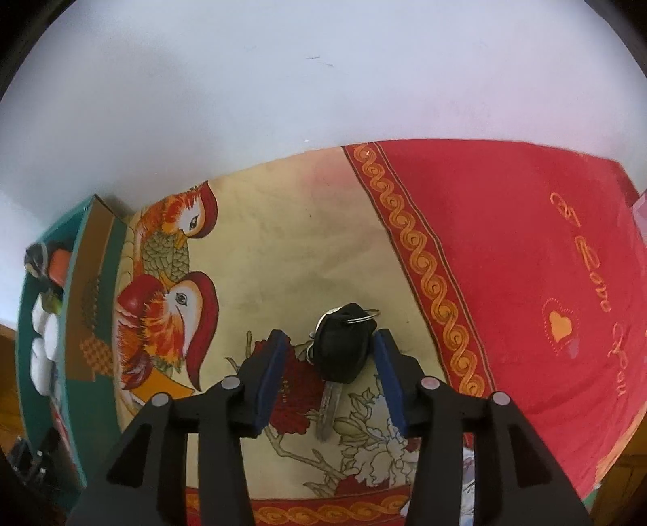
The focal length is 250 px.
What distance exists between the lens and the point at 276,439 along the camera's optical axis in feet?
0.352

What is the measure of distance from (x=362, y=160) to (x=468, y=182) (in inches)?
3.27

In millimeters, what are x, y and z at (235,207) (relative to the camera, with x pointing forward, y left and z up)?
(164, 65, 46)

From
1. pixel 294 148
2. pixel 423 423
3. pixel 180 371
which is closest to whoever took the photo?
pixel 423 423

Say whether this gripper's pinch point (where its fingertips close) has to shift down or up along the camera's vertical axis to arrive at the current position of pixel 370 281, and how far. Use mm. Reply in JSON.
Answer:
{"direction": "up", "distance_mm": 31}

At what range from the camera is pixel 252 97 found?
13.3 centimetres

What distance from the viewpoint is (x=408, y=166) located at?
165 millimetres

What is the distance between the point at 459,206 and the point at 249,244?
14.3 centimetres

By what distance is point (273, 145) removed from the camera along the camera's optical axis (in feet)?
0.566

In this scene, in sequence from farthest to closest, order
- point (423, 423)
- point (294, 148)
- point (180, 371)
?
point (294, 148)
point (180, 371)
point (423, 423)

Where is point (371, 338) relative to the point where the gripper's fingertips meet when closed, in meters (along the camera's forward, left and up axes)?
(-0.010, -0.021, 0.004)

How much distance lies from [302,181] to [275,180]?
0.020m

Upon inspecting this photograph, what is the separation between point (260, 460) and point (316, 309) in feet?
0.302

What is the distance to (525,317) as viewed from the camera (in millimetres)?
118

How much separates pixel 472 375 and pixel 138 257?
0.245 metres

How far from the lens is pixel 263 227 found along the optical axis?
0.155 meters

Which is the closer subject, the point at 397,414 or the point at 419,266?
the point at 397,414

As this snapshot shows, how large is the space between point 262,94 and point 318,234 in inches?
4.14

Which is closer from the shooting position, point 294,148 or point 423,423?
point 423,423

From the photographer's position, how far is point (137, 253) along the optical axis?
159 millimetres

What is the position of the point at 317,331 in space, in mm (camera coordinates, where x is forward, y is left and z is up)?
(117, 4, -29)

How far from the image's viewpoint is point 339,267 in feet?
0.461

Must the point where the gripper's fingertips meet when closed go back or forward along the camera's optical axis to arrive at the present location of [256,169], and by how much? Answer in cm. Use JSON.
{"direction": "forward", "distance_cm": 4.7}

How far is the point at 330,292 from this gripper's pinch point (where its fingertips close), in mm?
26

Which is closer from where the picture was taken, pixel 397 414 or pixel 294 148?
pixel 397 414

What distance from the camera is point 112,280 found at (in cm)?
15.0

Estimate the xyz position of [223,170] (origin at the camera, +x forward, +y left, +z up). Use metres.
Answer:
(0.183, 0.086, 0.084)
